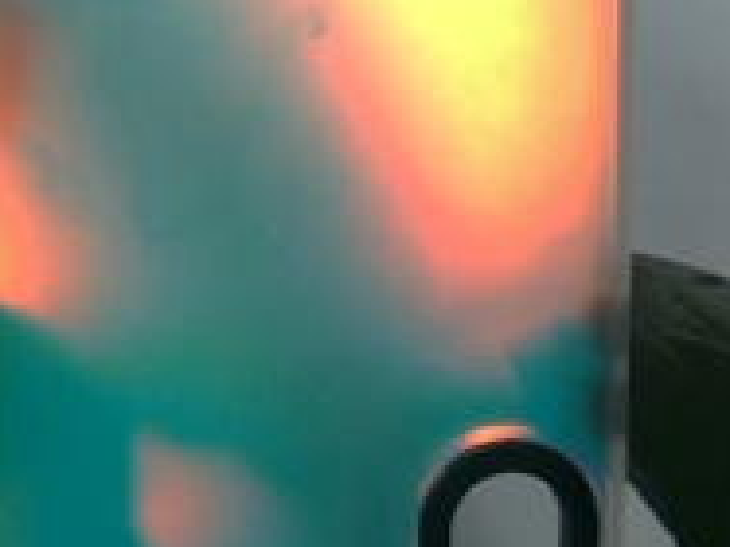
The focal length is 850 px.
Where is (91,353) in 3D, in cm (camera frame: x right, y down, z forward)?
(-2.8, 0.8, 8.3)

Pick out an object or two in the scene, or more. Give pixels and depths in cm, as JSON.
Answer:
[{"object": "phone case", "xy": [279, 228], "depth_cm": 8.6}]

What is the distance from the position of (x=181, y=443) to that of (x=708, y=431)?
0.049 m

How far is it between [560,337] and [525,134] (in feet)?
0.069

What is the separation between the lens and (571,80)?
3.59 inches

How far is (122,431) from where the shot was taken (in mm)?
85

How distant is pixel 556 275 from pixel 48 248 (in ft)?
0.170

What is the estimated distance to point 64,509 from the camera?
0.084m

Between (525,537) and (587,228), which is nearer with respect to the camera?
(587,228)

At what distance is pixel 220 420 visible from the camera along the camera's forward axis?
86 millimetres

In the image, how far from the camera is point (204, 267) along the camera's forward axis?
3.34 inches

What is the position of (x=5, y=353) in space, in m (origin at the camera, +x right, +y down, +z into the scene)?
(-0.037, 0.008, 0.082)

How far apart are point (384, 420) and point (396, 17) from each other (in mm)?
41

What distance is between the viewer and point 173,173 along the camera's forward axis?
84 mm

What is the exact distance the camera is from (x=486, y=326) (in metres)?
0.091

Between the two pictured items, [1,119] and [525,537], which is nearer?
[1,119]

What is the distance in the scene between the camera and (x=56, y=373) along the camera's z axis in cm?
8.3
